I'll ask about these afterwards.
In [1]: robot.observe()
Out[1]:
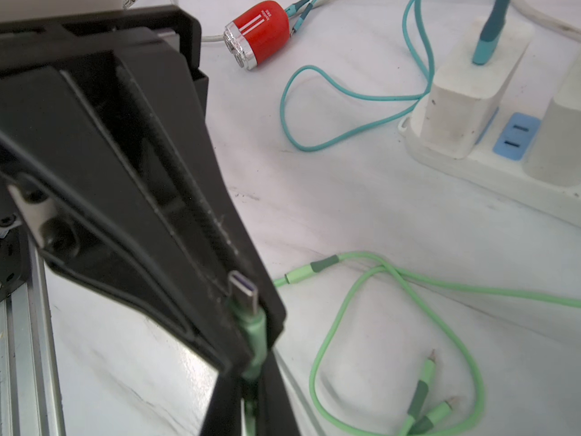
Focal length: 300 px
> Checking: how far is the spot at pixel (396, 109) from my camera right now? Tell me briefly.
The camera is 0.280 meters from the spot at pixel (396, 109).
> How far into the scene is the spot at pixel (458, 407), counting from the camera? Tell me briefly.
0.197 meters.
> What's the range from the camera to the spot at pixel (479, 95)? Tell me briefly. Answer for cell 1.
That's 0.173 meters.
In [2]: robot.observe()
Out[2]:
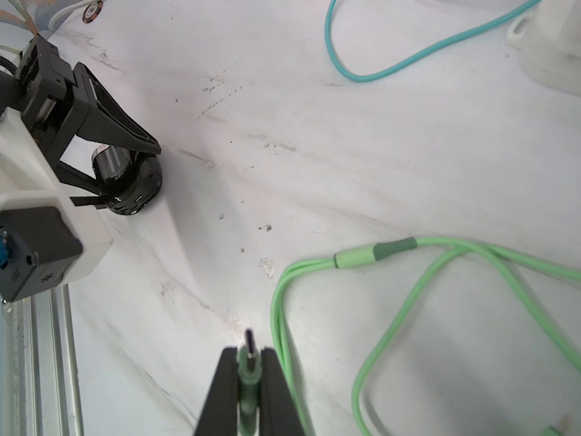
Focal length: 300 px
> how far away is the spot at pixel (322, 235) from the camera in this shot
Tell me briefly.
Approximately 0.191 meters.
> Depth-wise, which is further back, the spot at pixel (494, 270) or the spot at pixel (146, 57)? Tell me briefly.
That's the spot at pixel (146, 57).
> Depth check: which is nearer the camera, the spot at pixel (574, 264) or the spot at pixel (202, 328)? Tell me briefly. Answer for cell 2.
The spot at pixel (574, 264) is the nearer one.
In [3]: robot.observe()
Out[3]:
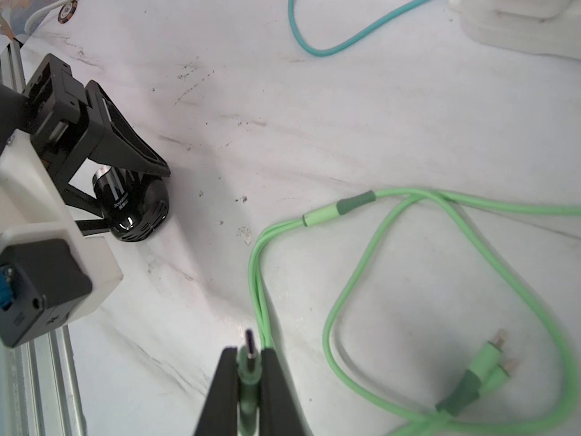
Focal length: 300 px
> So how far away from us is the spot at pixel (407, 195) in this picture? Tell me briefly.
0.178 meters or so.
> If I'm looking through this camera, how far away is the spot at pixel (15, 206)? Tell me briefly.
It's 0.126 meters away.
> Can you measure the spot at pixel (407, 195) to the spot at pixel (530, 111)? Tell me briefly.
Approximately 0.068 meters.
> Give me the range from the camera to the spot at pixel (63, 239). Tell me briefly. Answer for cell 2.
Its depth is about 0.121 meters.
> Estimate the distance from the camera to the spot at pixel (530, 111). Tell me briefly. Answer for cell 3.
About 0.167 meters.
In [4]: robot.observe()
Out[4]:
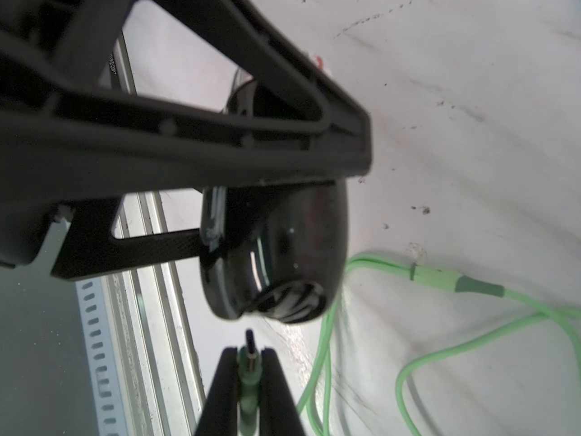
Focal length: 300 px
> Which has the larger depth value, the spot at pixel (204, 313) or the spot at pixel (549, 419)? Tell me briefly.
My answer is the spot at pixel (204, 313).
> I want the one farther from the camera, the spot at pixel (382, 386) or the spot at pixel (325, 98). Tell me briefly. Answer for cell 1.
I think the spot at pixel (325, 98).
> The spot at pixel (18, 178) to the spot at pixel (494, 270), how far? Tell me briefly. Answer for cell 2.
Close to 0.234 meters.
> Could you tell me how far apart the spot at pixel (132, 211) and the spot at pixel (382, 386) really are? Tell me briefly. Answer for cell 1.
It's about 0.199 meters.
